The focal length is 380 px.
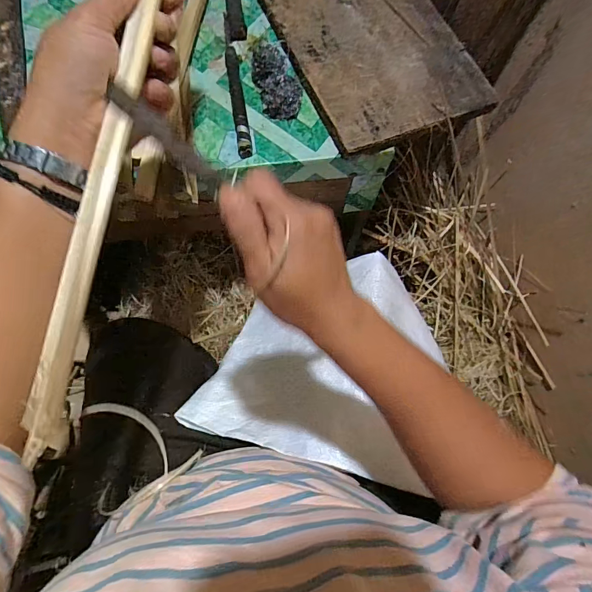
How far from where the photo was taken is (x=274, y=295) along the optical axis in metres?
0.24

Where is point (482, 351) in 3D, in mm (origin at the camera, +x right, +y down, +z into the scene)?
(340, 102, 693)

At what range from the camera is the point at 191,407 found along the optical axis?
51.2 cm

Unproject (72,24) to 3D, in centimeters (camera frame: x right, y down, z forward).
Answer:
(-13.4, -16.3, 22.8)

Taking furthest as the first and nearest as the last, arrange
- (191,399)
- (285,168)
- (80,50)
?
1. (191,399)
2. (285,168)
3. (80,50)

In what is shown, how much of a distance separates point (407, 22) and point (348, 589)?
616 millimetres

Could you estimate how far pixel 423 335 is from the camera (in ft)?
1.85

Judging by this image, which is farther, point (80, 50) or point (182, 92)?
point (182, 92)

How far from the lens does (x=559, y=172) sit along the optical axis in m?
0.57

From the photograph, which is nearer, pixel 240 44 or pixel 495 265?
pixel 240 44

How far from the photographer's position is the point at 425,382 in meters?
0.29

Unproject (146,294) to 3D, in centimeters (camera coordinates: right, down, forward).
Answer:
(-29.3, -0.4, 74.1)

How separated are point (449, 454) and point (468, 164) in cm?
56.7

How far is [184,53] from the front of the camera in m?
0.47

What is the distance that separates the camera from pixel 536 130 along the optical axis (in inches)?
22.22

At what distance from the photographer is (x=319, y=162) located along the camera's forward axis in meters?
0.46

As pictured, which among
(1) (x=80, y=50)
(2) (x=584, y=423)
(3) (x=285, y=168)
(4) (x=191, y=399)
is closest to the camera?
(1) (x=80, y=50)

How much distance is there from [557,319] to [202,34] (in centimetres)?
70.7

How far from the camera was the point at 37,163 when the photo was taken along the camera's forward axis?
0.749 ft

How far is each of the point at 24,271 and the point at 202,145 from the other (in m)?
0.28

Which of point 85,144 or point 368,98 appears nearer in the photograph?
point 85,144

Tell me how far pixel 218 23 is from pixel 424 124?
12.25 inches

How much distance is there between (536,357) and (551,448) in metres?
0.18
